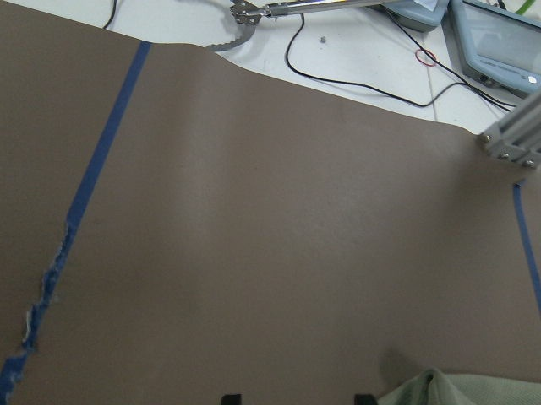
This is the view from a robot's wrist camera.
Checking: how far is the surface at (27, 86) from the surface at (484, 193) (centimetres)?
Approx. 42.7 centimetres.

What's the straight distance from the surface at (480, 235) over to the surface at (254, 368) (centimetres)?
Approx. 25.2 centimetres.

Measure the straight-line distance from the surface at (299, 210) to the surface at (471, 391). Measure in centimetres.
Approx. 18.8 centimetres.

